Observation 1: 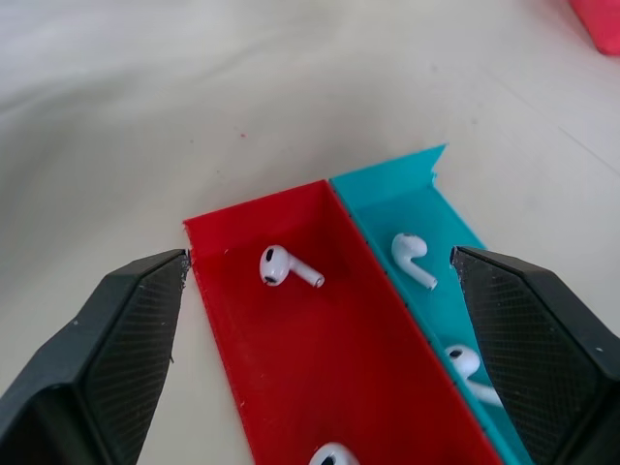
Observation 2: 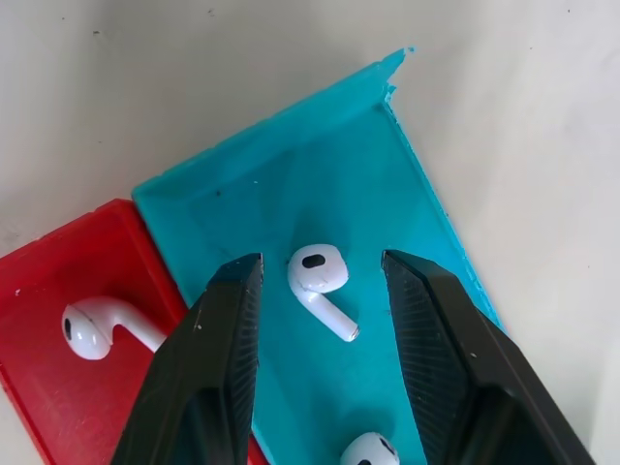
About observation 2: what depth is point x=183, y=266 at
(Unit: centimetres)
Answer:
10.6 cm.
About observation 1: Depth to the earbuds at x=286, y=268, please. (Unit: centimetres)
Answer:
18.7 cm.
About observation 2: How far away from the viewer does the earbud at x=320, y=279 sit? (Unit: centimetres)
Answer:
12.0 cm.
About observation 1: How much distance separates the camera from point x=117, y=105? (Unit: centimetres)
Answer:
28.9 cm.
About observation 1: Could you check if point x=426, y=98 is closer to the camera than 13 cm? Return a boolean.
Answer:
False
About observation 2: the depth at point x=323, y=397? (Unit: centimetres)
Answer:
12.9 cm.
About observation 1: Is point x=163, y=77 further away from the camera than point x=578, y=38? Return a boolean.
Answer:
False
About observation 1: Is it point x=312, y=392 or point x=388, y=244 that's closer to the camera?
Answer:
Point x=312, y=392.
